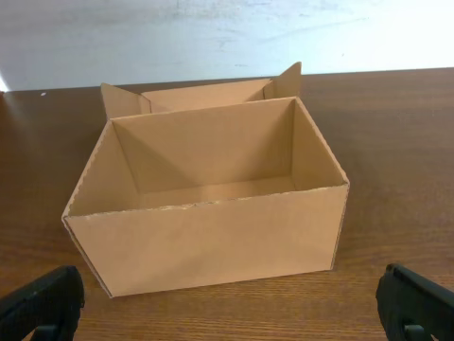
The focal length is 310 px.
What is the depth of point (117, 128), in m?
0.313
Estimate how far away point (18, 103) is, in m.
0.610
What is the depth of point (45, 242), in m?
0.323
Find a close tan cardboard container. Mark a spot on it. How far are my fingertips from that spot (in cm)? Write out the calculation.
Where the fingertips would meet: at (232, 280), depth ≈ 9.5 cm
Close tan cardboard container: at (206, 206), depth ≈ 20.7 cm
Forward = object depth - fingertip depth = 20.7 - 9.5 = 11.2 cm
Right of the fingertips ≈ -1.9 cm
Down from the fingertips ≈ -1.0 cm
Distance = √(forward² + right² + down²) = √(11.2² + (-1.9)² + (-1.0)²) = 11.4 cm
